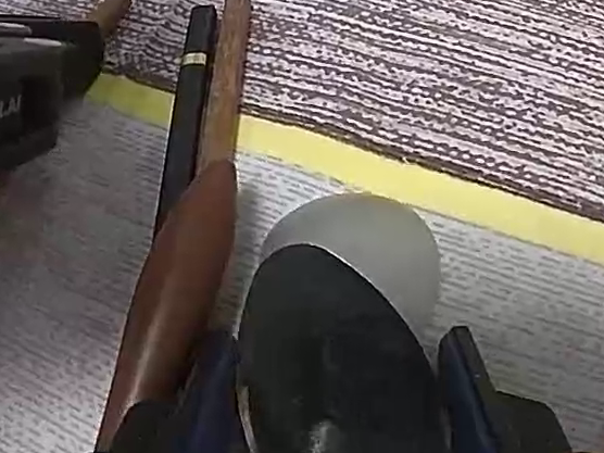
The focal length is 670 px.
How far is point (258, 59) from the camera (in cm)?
17.5
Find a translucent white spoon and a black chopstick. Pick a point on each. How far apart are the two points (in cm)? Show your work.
Translucent white spoon: at (392, 237), depth ~ 13.7 cm
Black chopstick: at (191, 96), depth ~ 16.1 cm
Gap across the image ~ 5.7 cm
Depth gap = 16.1 - 13.7 = 2.4 cm
Distance = sqrt(gap across the image**2 + depth gap**2) = sqrt(5.7**2 + 2.4**2) = 6.2 cm
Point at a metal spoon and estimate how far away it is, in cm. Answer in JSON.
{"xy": [338, 400], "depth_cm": 10.9}
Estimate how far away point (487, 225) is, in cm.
14.5
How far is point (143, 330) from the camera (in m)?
0.118
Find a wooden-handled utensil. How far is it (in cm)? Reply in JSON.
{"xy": [186, 259], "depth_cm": 12.5}
